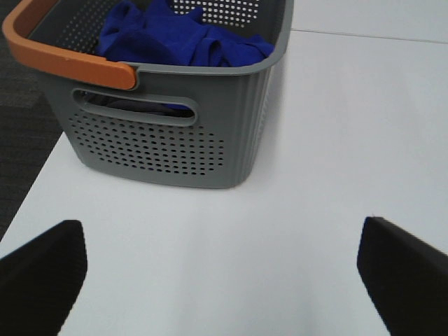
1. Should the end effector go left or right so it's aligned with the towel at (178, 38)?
Left
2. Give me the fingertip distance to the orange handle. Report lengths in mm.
Around 236 mm
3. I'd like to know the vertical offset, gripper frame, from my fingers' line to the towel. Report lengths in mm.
49 mm up
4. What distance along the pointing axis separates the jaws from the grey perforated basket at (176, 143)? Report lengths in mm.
Around 239 mm
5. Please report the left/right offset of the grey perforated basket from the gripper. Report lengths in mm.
45 mm left
